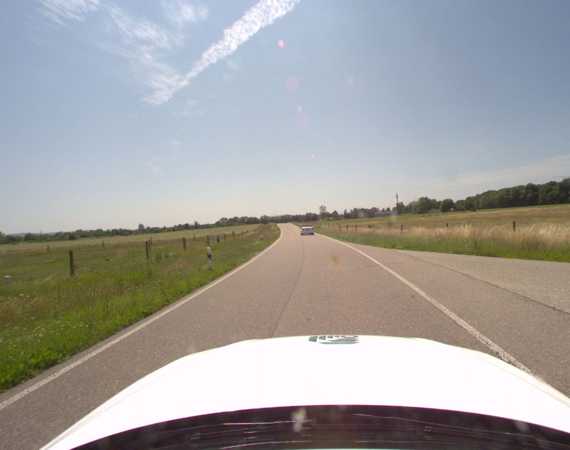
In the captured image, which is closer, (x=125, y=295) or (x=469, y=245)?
(x=125, y=295)

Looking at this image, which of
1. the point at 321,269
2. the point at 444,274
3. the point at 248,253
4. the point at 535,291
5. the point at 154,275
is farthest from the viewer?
the point at 248,253

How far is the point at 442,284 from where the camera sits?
6578mm

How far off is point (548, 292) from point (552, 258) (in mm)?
4756

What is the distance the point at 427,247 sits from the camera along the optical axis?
47.1ft

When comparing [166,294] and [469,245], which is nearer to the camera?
[166,294]

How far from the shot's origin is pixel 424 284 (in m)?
6.80

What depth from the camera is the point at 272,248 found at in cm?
2341

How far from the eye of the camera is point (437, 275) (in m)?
7.74

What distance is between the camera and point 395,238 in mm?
18971

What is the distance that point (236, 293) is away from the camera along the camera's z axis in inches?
310

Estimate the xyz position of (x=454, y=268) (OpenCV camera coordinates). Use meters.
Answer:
(5.25, 1.35, 8.81)

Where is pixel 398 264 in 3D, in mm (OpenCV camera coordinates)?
(3941, 1362, 10126)

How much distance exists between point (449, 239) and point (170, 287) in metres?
12.3

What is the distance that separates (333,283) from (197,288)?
4.09m

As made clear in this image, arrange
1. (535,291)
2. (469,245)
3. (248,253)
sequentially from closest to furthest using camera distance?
(535,291) → (469,245) → (248,253)

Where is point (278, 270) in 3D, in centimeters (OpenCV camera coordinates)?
(-16, 157, 1093)

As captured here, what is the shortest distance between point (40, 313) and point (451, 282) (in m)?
9.23

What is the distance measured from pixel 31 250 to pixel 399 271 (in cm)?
6419

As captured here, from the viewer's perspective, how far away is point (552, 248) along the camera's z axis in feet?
30.7

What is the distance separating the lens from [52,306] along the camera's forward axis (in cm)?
840

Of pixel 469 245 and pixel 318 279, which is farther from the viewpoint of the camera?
pixel 469 245

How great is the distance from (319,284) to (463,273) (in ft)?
13.1
